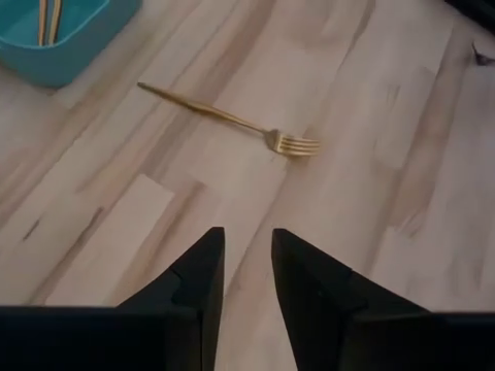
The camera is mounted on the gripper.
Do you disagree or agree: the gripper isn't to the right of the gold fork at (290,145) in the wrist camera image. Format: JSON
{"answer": "agree"}
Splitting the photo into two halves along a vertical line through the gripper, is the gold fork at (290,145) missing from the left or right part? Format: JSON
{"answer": "left"}
